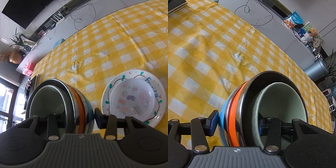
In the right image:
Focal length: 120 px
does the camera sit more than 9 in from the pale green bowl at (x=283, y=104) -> no
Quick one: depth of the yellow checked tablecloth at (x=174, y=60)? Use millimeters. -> Approximately 214 mm.
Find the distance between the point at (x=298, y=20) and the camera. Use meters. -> Looks like 1.434 m.
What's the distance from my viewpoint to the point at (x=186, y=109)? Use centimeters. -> The camera is 18.9 cm from the point at (x=186, y=109).
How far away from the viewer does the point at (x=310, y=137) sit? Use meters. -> Approximately 0.067 m.
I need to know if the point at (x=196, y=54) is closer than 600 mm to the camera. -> yes
